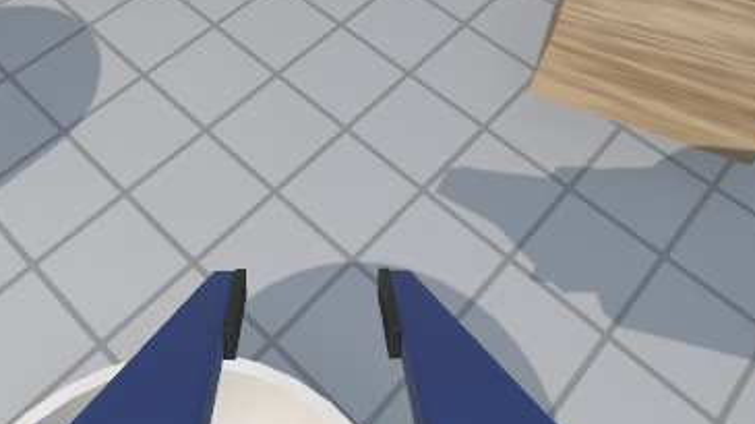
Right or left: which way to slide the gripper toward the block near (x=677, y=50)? Right.
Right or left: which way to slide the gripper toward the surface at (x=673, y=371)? Right.
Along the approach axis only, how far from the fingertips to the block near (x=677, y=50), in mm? I'd say 82 millimeters.
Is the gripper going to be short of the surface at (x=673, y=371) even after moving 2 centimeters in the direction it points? yes
